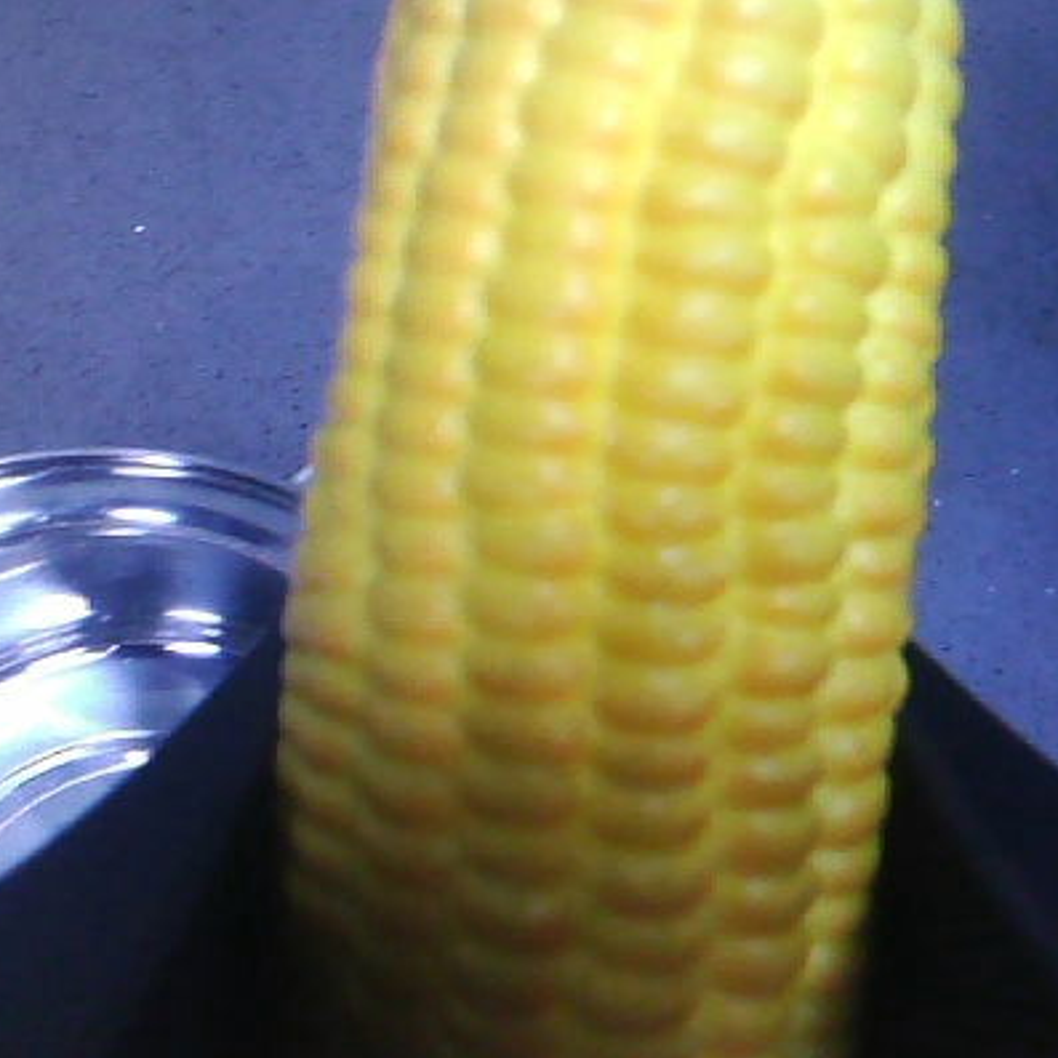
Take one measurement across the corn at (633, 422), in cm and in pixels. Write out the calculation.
Actual size ≈ 4.2 cm
Edge pixels: (331, 389), (928, 455)
Size in the image = √((928 - 331)² + (455 - 389)²) = 601 px
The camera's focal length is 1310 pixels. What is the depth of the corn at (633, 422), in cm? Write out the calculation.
Depth = focal length × actual size / size in the image = 1310 × 4.2 / 601 = 9.2 cm
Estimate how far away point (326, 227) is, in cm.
58.2
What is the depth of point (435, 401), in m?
0.086
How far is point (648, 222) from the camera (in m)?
0.084
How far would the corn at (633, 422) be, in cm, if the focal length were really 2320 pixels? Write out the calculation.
Depth = focal length × actual size / size in the image = 2320 × 4.2 / 601 = 16.2 cm
